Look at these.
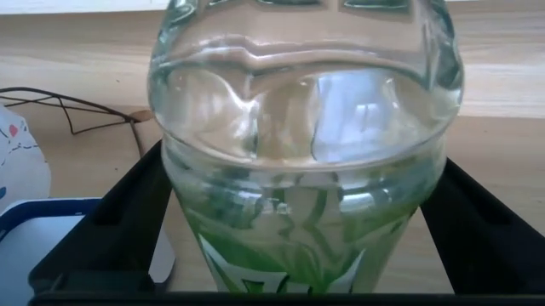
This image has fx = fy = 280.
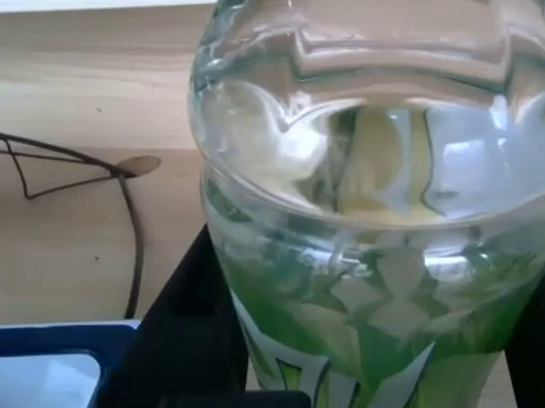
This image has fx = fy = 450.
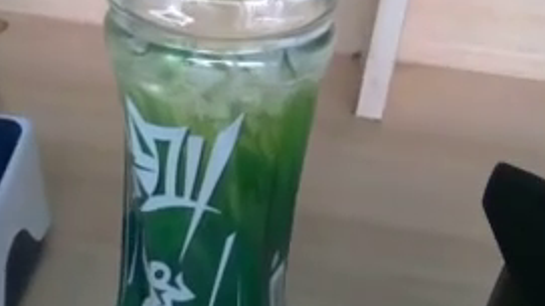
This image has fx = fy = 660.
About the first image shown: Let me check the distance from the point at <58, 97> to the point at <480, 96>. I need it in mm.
643mm
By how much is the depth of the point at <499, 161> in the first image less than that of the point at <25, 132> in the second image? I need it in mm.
245mm
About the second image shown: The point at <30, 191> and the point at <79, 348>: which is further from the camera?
the point at <30, 191>
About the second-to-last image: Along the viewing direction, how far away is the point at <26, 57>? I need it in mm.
502mm
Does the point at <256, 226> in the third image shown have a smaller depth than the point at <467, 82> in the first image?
yes
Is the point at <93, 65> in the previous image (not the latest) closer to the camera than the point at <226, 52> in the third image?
no
